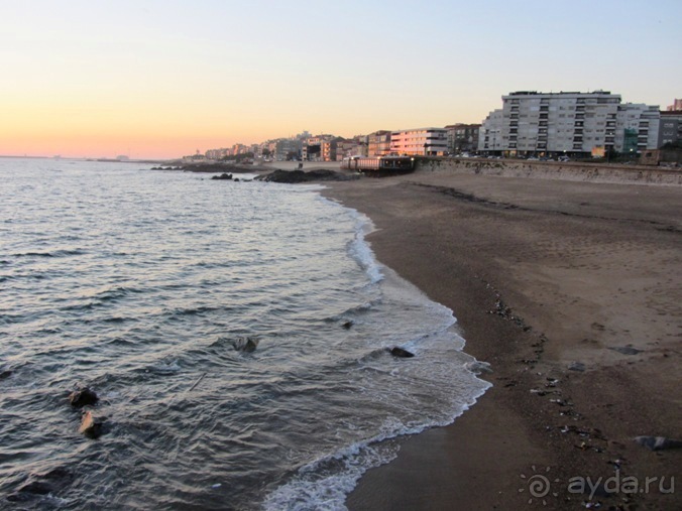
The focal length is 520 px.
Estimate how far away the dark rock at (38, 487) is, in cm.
586.7
